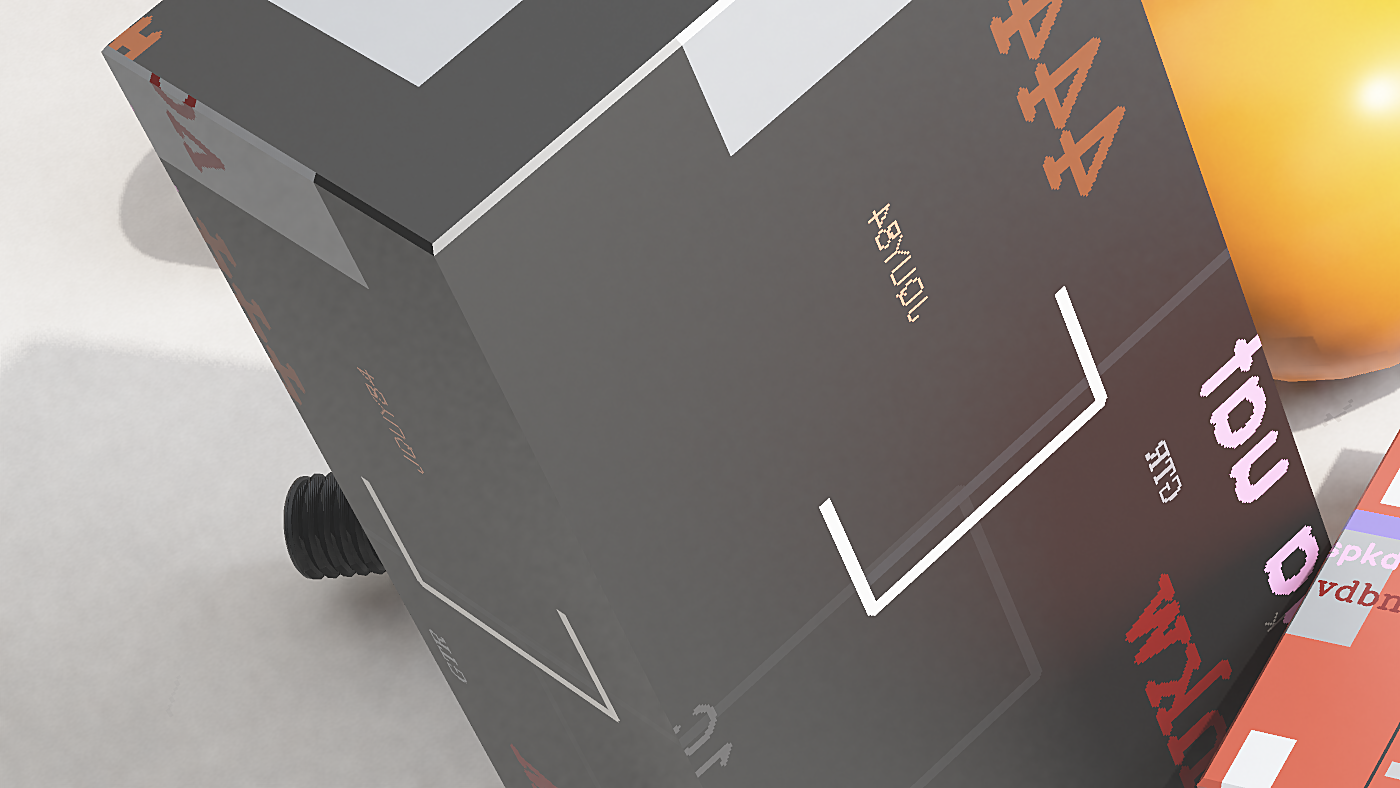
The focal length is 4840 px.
The distance between the lens and the surface at (30, 168) is 82.4 cm.
The z-distance from the camera to the surface at (1308, 363) is 66.6 cm.
From the lens, the surface at (902, 11) is about 54.7 cm away.
From the lens, the surface at (1197, 726) is about 63.4 cm away.
